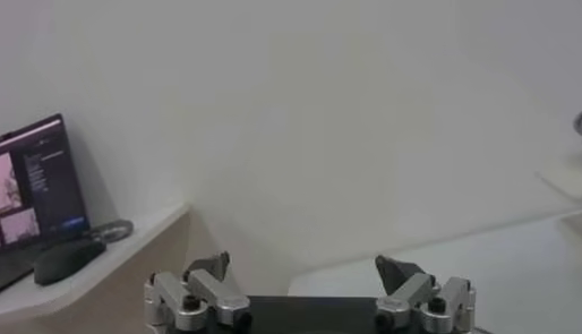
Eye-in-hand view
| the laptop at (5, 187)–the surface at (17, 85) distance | 22.0 cm |
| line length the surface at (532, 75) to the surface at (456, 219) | 26.1 cm |
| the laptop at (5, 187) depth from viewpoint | 79.4 cm |
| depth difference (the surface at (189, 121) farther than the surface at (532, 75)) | 12.6 cm |
